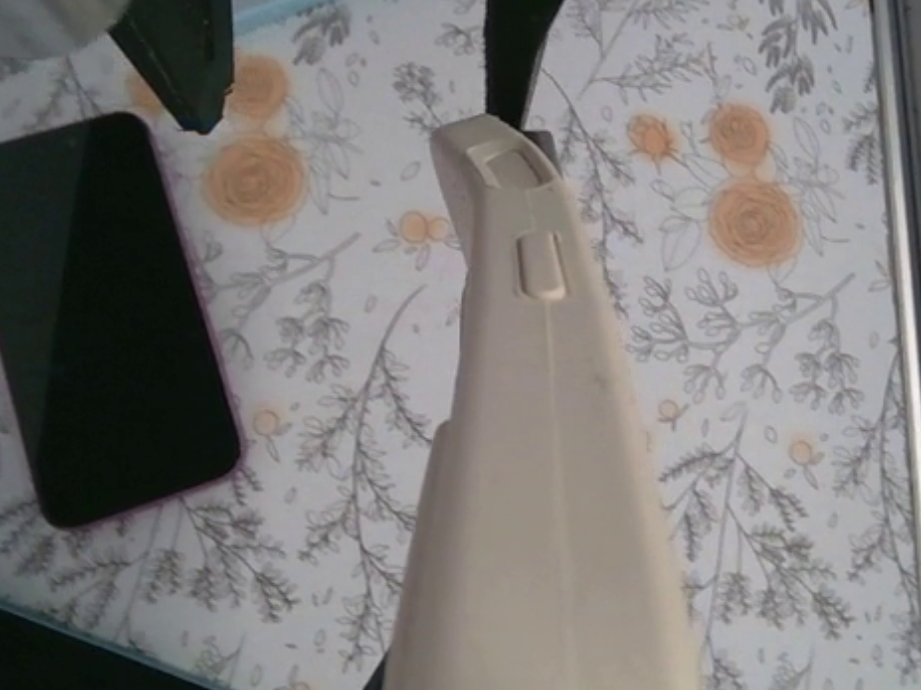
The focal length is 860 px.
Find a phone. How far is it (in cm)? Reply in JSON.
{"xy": [98, 319], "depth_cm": 30.7}
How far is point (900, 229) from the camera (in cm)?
36.7
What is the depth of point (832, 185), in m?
0.368
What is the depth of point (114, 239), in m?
0.314
